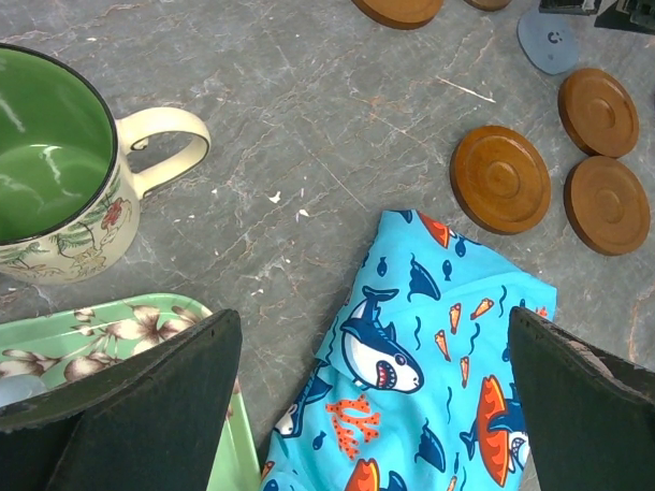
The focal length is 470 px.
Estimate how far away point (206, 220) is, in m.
0.347
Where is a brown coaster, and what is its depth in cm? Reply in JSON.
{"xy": [498, 169], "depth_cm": 45.0}
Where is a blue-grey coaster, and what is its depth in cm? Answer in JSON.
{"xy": [549, 43], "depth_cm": 52.4}
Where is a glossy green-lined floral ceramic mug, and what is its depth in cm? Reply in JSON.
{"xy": [30, 190], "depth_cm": 30.2}
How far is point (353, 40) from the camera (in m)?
0.430
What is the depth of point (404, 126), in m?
0.429
